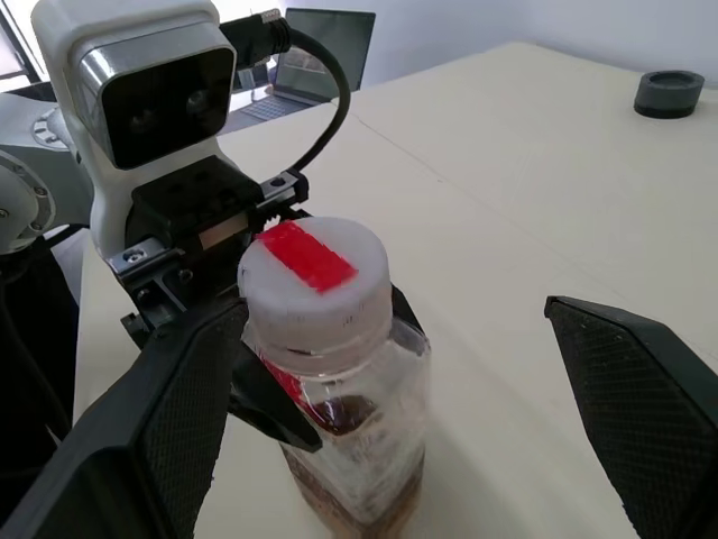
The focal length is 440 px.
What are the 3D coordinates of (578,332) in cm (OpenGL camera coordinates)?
(4.5, -1.3, -8.9)

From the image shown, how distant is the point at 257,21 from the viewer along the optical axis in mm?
143

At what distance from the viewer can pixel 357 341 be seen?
0.386 ft

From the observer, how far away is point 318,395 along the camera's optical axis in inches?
5.01

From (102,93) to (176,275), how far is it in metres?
0.063

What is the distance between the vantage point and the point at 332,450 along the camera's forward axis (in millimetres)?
141

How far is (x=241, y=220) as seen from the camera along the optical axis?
16.8 centimetres

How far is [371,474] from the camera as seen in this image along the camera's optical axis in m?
0.159

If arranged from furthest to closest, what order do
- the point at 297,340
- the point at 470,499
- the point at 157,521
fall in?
the point at 470,499, the point at 297,340, the point at 157,521

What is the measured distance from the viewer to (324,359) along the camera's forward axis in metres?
0.118

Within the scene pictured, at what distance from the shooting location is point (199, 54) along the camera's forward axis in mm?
124

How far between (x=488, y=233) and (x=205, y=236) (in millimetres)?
300

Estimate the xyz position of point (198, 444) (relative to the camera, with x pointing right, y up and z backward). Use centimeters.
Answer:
(-2.5, -2.9, -7.1)

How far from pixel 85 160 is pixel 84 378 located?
0.231 m

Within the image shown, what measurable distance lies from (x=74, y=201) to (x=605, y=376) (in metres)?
0.244

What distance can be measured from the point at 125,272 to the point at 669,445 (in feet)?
0.489

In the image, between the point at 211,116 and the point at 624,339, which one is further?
the point at 211,116

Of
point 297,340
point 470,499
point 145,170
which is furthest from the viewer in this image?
point 470,499

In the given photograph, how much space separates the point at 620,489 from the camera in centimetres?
7.6

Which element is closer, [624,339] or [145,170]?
[624,339]

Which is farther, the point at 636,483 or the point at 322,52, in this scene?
the point at 322,52

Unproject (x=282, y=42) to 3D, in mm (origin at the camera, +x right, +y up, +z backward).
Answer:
(-24, 77, -151)

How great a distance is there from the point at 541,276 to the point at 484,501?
0.184 meters
